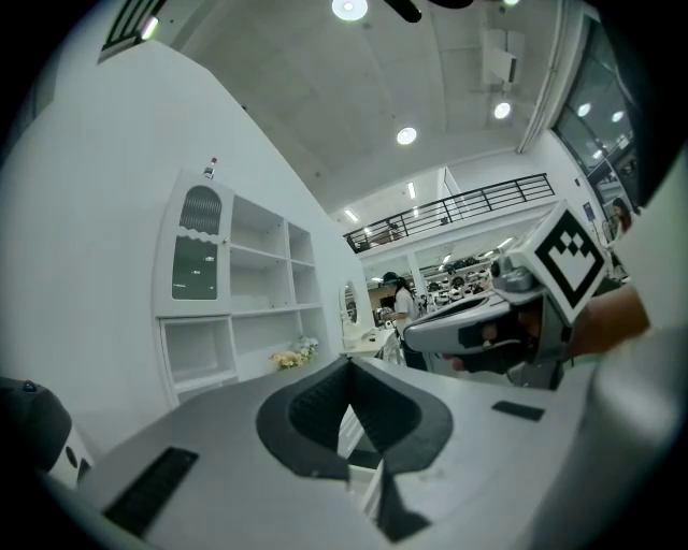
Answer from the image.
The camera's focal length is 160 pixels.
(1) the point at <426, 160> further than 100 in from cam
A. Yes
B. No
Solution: A. Yes
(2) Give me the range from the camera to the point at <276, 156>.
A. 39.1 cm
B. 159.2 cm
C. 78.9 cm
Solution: B. 159.2 cm
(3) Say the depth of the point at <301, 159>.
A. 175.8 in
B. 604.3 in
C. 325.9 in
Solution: A. 175.8 in
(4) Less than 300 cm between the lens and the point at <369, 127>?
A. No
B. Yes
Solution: A. No
